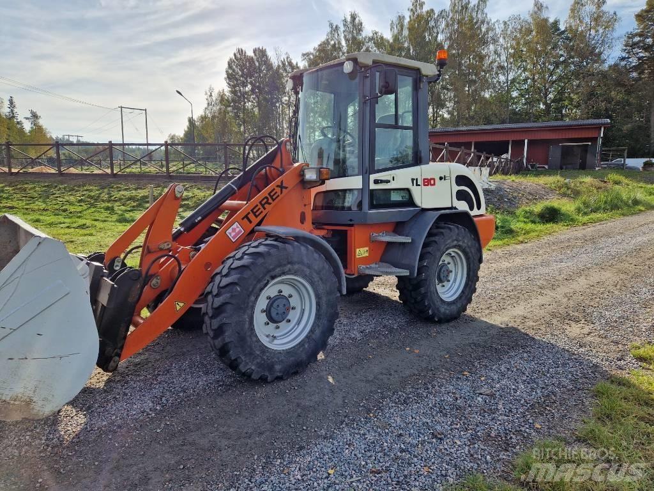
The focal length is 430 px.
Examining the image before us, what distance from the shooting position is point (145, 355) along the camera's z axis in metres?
3.87

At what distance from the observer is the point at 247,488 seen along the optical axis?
2.31 meters

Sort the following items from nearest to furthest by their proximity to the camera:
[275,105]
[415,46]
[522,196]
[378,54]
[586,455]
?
[586,455] → [378,54] → [522,196] → [415,46] → [275,105]

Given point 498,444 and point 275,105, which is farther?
point 275,105

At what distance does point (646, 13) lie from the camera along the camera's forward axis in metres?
38.7

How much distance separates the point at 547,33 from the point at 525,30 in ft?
6.55

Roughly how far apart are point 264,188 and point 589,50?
148ft

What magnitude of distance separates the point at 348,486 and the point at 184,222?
272 centimetres

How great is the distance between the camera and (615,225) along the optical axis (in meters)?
11.7

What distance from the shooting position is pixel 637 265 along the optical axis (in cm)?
731

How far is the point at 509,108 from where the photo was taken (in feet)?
142

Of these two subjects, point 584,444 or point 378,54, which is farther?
point 378,54

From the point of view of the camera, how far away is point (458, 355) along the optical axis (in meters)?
3.99

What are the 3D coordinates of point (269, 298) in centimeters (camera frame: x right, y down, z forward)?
(-46, 42, 340)

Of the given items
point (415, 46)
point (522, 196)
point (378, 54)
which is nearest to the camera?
point (378, 54)

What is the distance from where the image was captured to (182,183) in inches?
587

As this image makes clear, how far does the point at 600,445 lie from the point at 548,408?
459 mm

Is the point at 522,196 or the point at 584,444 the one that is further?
the point at 522,196

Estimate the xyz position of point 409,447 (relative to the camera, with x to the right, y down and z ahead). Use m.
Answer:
(0.51, 1.26, 2.66)

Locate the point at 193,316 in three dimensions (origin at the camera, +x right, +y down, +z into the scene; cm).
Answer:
(-134, 71, 431)

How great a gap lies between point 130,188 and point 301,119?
11.7m

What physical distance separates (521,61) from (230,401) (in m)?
47.5

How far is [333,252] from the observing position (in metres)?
3.79
